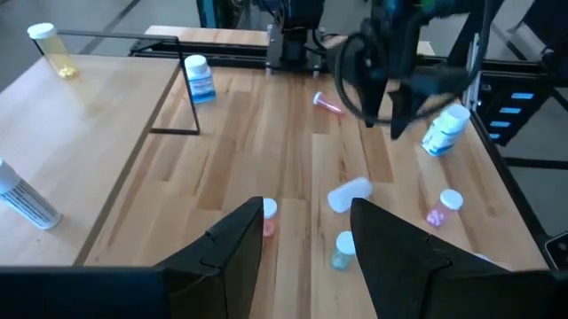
Side to side, the width of the white bottle seen at 446,128 is about 1.7 inches.
Tip to tip, the white bottle seen at 446,128 measures about 3.5 inches.
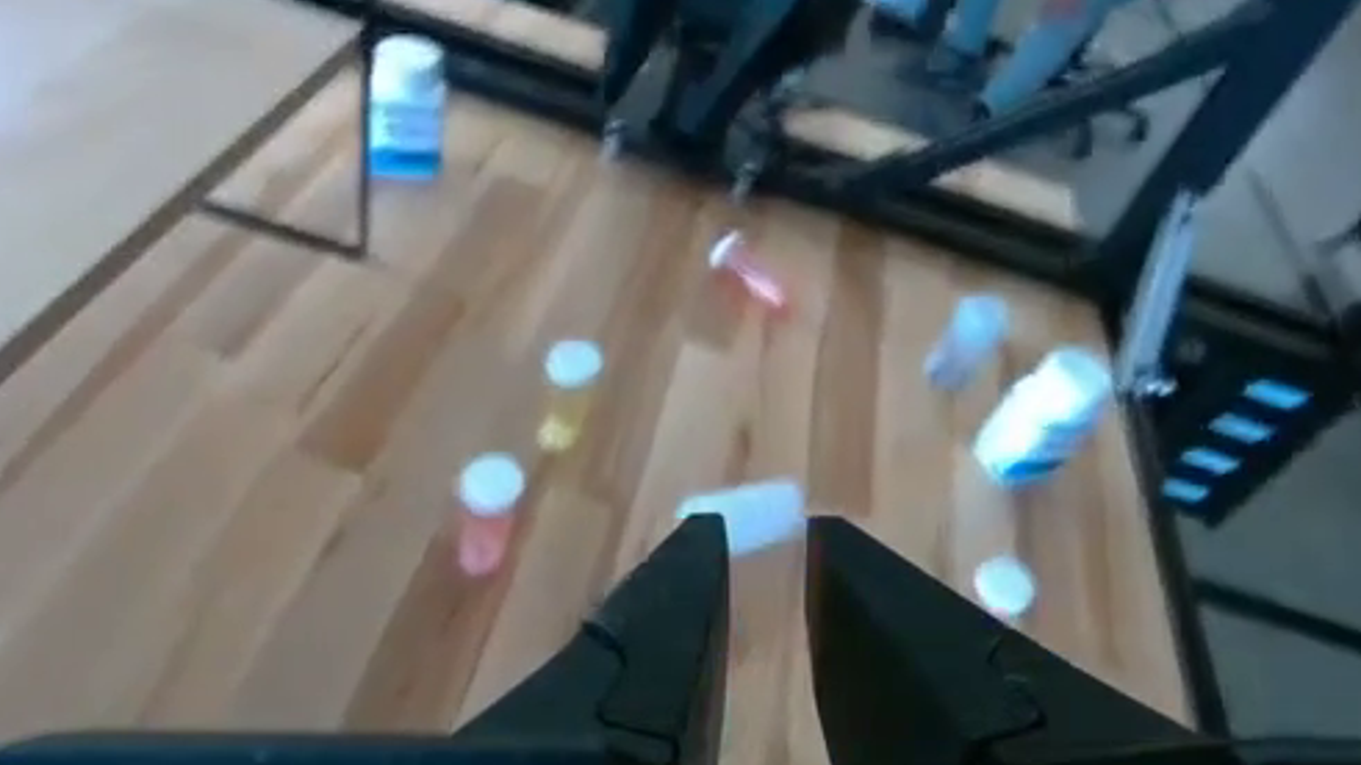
Side to side, the width of the small bottle seen at 406,109 is about 1.9 inches.
Tip to tip, the small bottle seen at 406,109 measures about 3.6 inches.
